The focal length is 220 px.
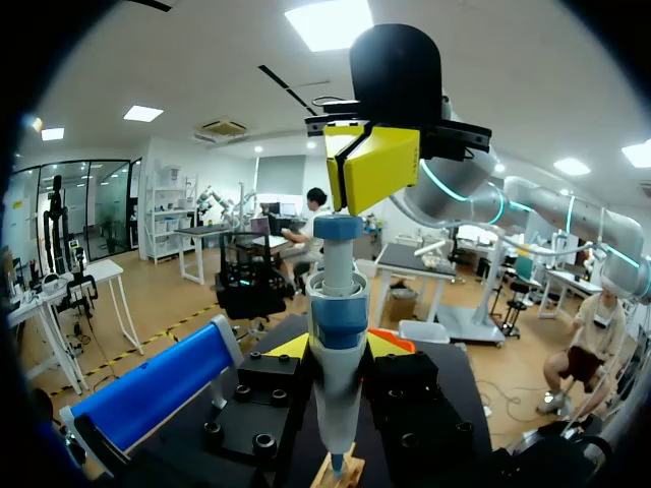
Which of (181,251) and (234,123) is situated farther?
(234,123)

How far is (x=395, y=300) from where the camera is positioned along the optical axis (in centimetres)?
222.6

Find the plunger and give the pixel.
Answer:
[336,227]

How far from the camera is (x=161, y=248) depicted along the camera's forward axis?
3260 millimetres

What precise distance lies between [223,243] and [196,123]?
2.929 meters

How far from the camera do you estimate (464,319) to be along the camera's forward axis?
212.4 cm

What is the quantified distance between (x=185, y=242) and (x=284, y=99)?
12.079 ft

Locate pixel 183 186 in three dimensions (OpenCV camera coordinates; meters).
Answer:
(-3.357, -1.492, 3.739)

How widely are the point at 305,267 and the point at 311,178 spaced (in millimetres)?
3893

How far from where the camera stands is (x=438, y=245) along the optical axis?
2121 millimetres

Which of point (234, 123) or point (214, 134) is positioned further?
point (214, 134)

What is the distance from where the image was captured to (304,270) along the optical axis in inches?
91.59

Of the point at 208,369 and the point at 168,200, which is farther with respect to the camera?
the point at 168,200

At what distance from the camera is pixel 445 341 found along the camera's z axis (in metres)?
1.515

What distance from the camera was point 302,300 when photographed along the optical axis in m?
2.721

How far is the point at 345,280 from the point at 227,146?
5.300m

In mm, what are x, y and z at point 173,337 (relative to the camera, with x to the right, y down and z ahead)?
(-1491, 765, 1464)

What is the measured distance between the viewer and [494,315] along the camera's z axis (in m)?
2.374
